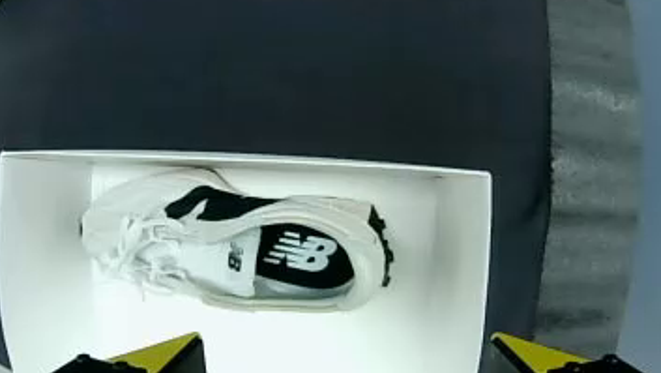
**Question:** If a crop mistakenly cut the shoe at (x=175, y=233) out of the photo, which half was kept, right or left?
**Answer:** right

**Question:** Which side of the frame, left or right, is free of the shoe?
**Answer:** right

